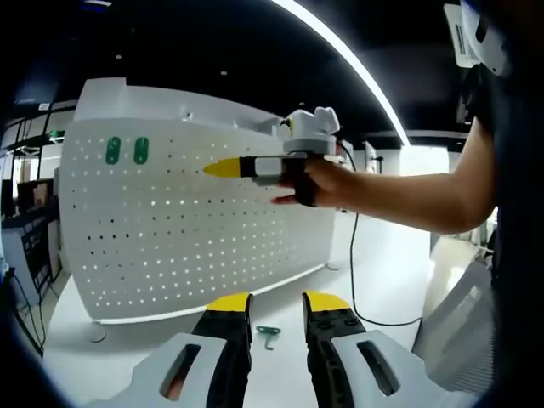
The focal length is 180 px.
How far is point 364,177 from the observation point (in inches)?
9.29

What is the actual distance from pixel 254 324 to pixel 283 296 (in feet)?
0.41

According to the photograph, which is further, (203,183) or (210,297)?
(210,297)

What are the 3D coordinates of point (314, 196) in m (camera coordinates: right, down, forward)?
(0.061, -0.019, 0.275)

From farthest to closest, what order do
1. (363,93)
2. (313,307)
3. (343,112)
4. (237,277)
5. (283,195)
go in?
(343,112), (363,93), (283,195), (237,277), (313,307)

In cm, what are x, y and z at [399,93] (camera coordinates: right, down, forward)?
(228.3, -211.6, 222.6)

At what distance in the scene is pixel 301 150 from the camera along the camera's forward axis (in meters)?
0.24

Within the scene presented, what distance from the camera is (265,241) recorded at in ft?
1.34

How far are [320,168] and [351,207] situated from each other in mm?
74

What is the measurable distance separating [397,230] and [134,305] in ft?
4.89

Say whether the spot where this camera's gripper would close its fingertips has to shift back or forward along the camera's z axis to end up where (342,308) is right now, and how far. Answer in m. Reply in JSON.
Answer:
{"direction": "back", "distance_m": 0.045}

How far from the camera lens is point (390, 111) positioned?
247.5 cm

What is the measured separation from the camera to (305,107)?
3.12m

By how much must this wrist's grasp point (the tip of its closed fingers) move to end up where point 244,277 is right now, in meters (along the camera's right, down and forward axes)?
(-0.067, 0.104, 0.258)

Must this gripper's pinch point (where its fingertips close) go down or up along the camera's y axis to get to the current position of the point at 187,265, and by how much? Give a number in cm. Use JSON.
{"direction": "down", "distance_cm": 5.5}

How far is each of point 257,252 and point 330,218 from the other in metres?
0.29

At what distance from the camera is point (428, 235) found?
966 mm

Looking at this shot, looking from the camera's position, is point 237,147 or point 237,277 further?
point 237,277

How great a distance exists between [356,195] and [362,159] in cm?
530.1

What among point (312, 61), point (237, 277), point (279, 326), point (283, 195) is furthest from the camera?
point (312, 61)

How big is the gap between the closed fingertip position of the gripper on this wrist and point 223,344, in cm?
7.3

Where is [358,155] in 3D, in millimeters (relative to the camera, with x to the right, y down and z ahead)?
(2476, -1574, 4825)

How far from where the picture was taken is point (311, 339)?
63 mm

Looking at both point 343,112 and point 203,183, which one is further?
point 343,112

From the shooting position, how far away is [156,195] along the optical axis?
24.8 centimetres

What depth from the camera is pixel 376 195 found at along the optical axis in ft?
0.73

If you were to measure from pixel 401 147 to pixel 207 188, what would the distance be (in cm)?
560.3
